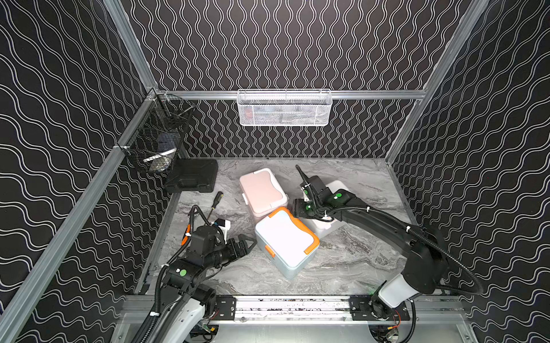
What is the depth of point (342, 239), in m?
0.929
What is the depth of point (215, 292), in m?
0.702
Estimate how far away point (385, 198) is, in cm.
106.6
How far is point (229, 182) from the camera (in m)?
1.126
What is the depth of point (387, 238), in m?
0.497
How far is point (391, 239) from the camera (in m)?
0.485
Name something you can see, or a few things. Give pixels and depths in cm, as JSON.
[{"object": "black plastic tool case", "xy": [202, 174], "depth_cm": 109.3}]
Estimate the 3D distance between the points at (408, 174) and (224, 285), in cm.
101.4
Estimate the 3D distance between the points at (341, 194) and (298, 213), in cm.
18.9
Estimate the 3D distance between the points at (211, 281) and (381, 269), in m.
0.669
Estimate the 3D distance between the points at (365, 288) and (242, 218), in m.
0.575
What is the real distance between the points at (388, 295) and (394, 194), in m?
0.602
